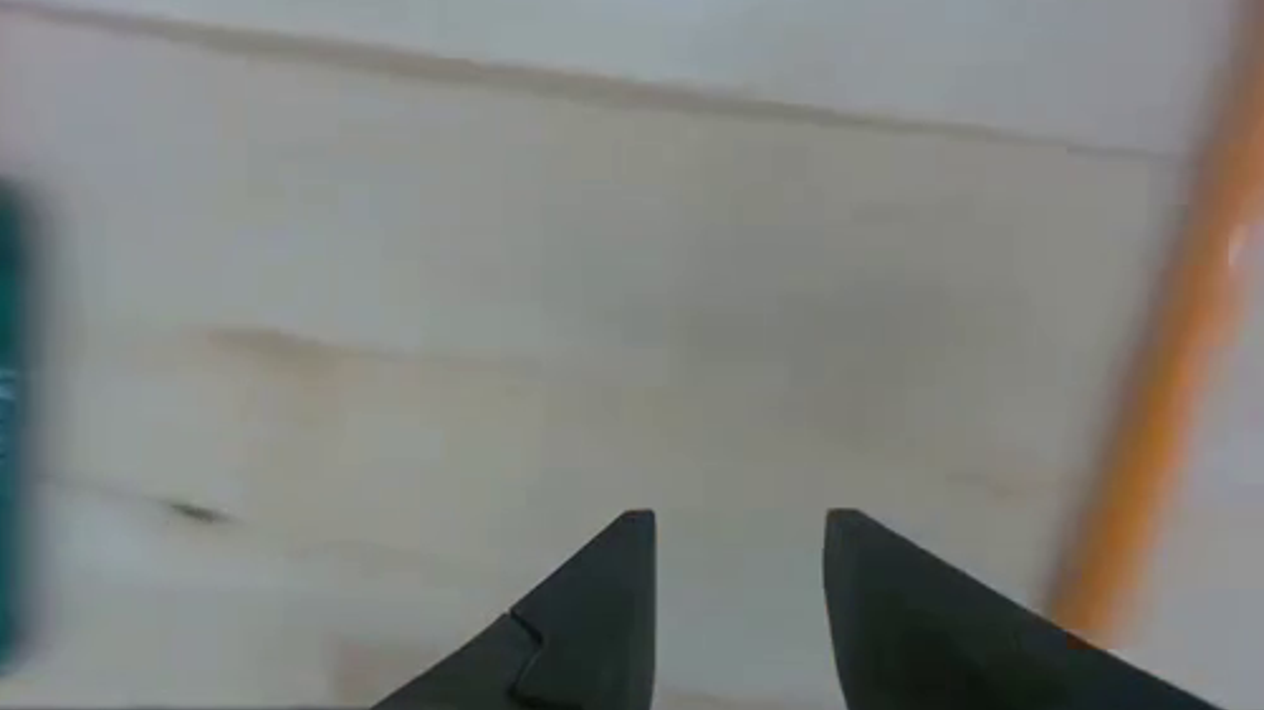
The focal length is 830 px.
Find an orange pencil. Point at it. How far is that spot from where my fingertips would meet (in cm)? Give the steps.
Where the fingertips would meet: at (744, 543), depth: about 10.9 cm
Orange pencil: at (1194, 299), depth: about 11.5 cm
Ahead = object depth - fingertip depth = 11.5 - 10.9 = 0.6 cm
Right of the fingertips: about 6.4 cm
Down from the fingertips: about -3.3 cm
Total distance = sqrt(ahead^2 + right^2 + down^2) = sqrt(0.6^2 + 6.4^2 + (-3.3)^2) = 7.2 cm
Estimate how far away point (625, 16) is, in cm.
11.2
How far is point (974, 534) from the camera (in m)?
0.127
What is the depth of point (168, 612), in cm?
14.6
